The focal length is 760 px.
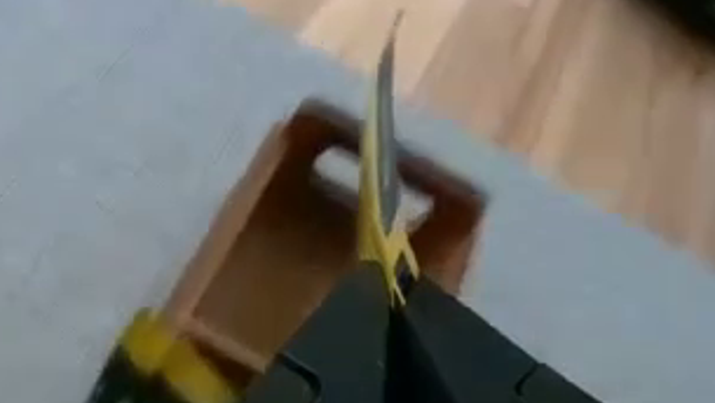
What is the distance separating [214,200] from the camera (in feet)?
0.931

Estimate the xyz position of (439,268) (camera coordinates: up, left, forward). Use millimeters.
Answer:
(-22, -26, 250)

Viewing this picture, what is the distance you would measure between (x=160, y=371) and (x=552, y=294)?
0.191 meters

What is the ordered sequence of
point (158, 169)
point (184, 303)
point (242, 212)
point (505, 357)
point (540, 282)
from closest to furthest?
point (505, 357) → point (184, 303) → point (242, 212) → point (158, 169) → point (540, 282)

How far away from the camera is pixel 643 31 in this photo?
459mm

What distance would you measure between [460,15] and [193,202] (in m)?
0.195

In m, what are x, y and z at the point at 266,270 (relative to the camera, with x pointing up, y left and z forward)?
(-0.024, 0.033, 0.269)

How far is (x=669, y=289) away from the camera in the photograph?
35.2 centimetres

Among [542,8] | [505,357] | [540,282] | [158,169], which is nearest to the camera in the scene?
[505,357]

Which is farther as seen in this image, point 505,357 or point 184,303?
point 184,303

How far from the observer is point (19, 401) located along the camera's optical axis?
222 millimetres

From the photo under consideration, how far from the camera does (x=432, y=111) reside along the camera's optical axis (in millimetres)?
354

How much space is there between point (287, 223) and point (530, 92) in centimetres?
17.0

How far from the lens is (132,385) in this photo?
17.6 cm

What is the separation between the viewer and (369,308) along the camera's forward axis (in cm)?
8.9

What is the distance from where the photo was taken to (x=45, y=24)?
295 mm

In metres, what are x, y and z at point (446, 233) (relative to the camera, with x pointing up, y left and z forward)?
(-0.010, -0.029, 0.256)

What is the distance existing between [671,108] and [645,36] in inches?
2.19

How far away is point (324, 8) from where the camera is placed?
363 mm

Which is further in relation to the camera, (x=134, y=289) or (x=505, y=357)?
(x=134, y=289)

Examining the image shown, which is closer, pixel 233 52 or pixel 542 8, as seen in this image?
pixel 233 52

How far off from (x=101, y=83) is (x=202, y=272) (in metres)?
0.117

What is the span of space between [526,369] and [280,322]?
0.193 m
